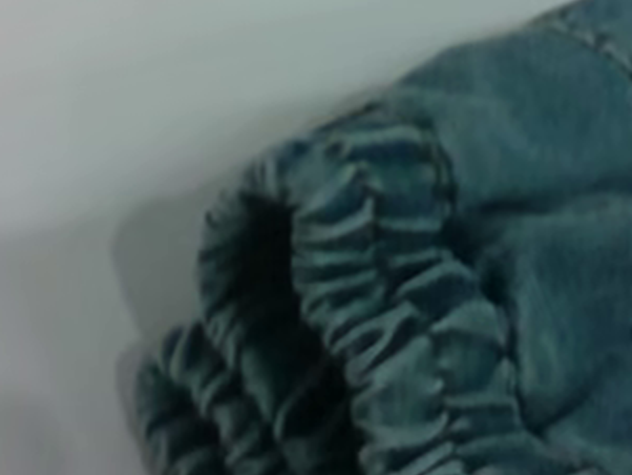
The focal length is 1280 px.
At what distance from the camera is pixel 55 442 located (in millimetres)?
226

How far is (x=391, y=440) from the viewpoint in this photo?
0.21 metres

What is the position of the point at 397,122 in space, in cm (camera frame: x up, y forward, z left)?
(2.1, 23.6, -1.5)

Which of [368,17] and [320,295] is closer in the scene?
[320,295]

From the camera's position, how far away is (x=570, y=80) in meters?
0.28

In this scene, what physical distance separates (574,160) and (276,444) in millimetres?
92

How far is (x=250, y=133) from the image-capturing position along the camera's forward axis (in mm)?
278

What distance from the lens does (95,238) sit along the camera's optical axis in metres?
0.25

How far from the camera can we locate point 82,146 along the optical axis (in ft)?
0.85

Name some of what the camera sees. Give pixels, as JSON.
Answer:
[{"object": "gathered waistband", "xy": [431, 408]}]

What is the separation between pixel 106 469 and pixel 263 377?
0.03 meters

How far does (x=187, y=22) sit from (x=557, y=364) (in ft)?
0.37

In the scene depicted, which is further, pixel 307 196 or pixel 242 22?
pixel 242 22

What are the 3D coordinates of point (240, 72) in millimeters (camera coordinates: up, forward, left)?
(37, 286, 17)

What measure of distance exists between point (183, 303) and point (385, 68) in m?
0.09

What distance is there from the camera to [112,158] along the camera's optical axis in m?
0.26

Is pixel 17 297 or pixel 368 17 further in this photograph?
pixel 368 17

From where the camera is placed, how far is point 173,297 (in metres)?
0.25
